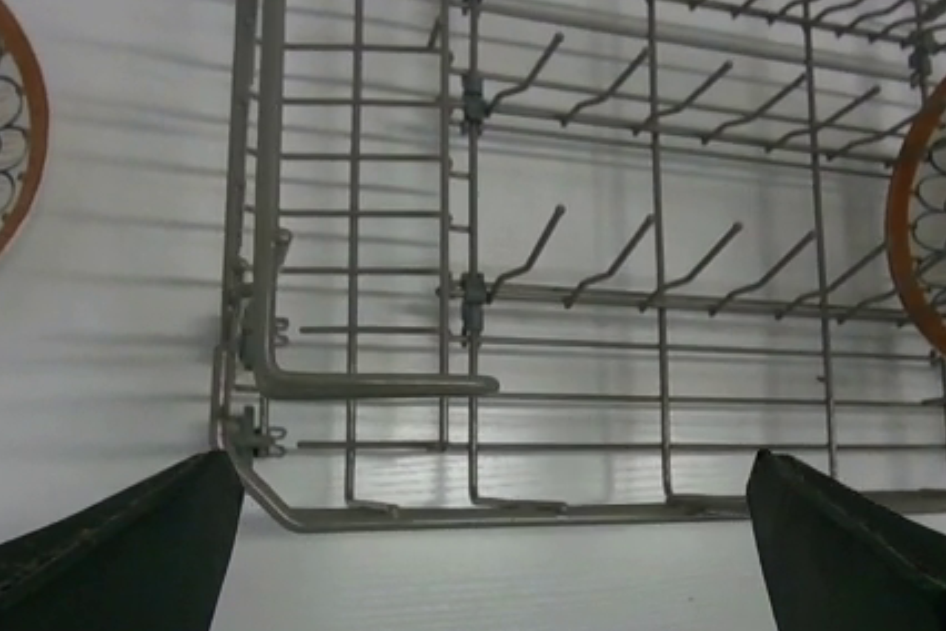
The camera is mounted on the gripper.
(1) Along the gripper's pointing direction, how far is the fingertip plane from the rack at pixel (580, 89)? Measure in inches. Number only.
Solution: 14.0
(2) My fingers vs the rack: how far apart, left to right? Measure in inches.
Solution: right 1.6
